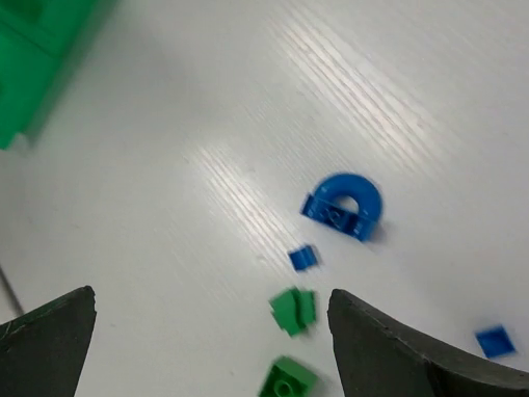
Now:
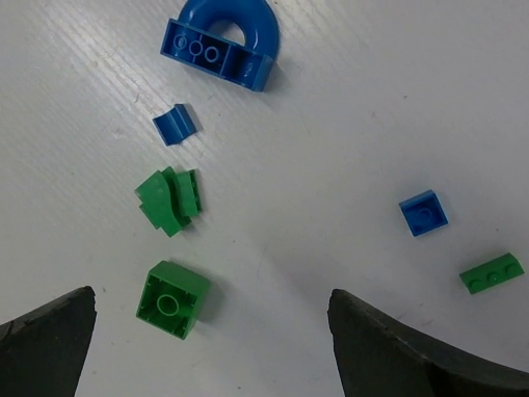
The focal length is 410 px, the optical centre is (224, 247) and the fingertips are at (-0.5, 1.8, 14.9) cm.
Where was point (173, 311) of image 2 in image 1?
[286, 395]
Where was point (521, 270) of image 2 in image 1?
out of view
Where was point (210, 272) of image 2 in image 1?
[318, 371]
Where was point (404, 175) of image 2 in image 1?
[478, 310]
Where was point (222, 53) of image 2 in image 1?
[342, 216]
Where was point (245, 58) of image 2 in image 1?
[357, 220]
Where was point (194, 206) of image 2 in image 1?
[311, 317]
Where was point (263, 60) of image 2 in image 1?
[369, 222]
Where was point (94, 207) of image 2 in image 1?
[235, 309]
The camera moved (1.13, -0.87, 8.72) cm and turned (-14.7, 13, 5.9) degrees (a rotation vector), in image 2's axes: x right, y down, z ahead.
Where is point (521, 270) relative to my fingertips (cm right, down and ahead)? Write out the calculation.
Same point in image 1: out of view, so can't triangulate
Depth by eye ≈ 18.4 cm
Right of the camera ≈ 13.5 cm
Down from the camera ≈ 1.1 cm
From the fingertips = (right, down, depth) - fingertips = (13.5, 1.1, 18.4) - (-0.5, 1.8, 14.9) = (14.0, -0.7, 3.5) cm
Between the fingers? no
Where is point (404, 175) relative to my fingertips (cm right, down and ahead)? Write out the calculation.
Same point in image 1: (478, 310)
Lens distortion: small
With the camera's turn undone = (478, 310) rotated by (14.7, -13, -5.9) degrees = (363, 184)
Disparity in x = 363 - 404 = -41 px
Pixels from centre = 363 - 224 = 139 px
Depth = (focal length * move right - pixels from centre * move ahead) / disparity = (410 * 1.13 - 139 * 8.72) / (-41) = (463.3 - 1212.08) / (-41) = -748.78 / (-41) = 18.3 cm
Right of the camera = (x - centre x) * depth / focal length = (404 - 224) * 18.3 / 410 = 8.0 cm
Down from the camera = (y - centre y) * depth / focal length = (175 - 247) * 18.3 / 410 = -3.2 cm
From the fingertips = (right, down, depth) - fingertips = (8.0, -3.2, 18.3) - (-0.5, 1.8, 14.9) = (8.5, -5.0, 3.4) cm
Between the fingers? no
